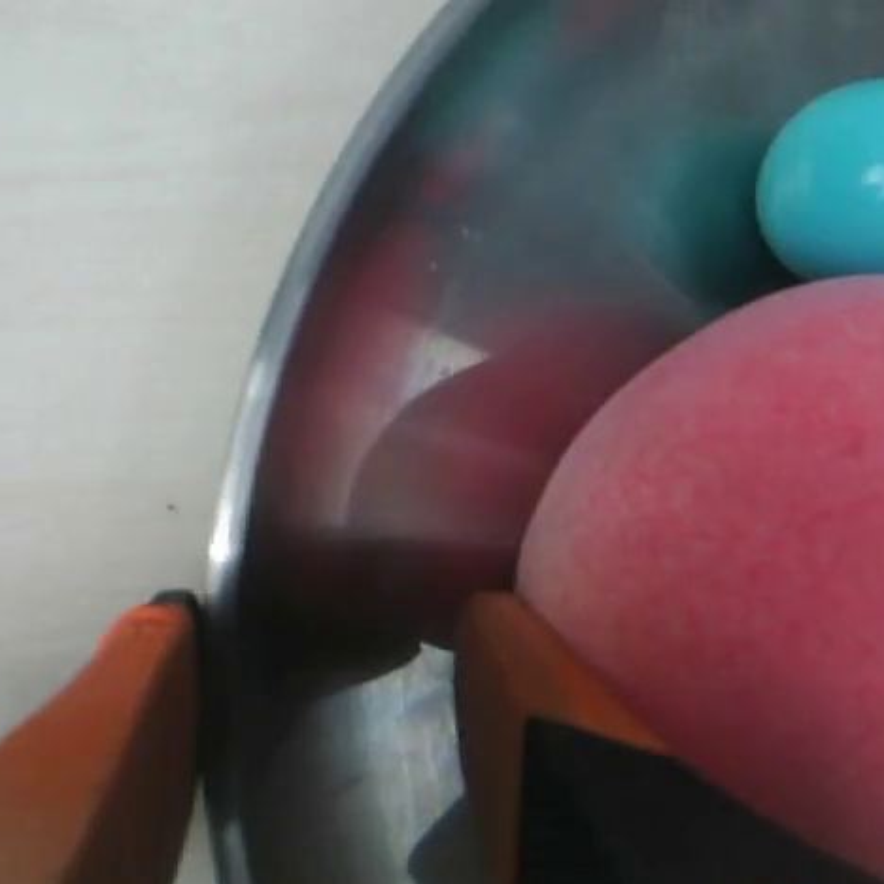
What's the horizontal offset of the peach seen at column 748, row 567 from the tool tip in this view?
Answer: Right by 4.4 centimetres.
